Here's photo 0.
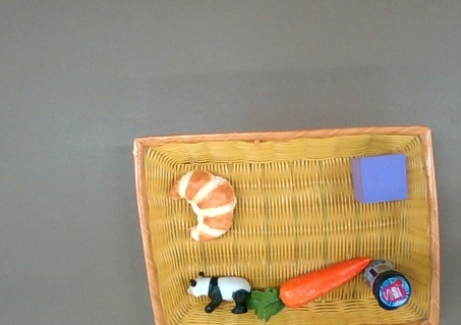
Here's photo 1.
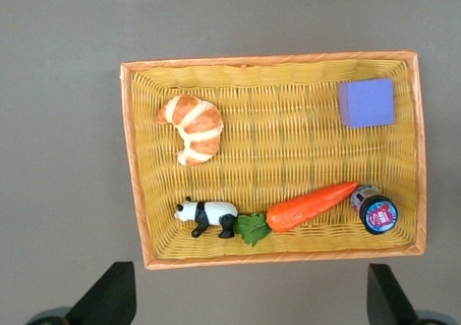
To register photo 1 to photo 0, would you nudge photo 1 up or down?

Down

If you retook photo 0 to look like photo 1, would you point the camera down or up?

Down

